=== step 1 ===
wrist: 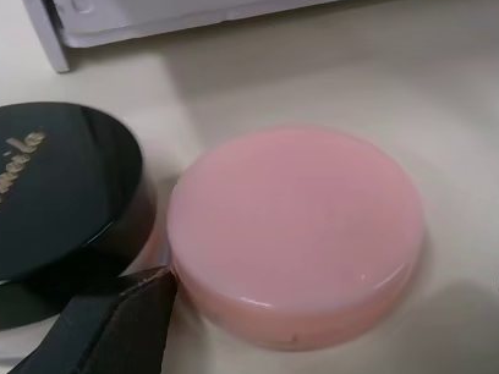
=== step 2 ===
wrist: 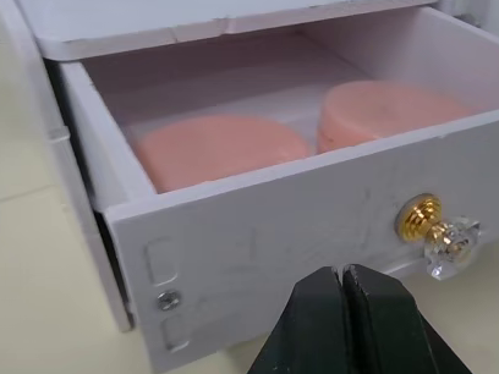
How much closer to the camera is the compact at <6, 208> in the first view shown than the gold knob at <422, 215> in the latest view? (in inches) 1.5 in
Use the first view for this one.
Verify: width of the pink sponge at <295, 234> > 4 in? no
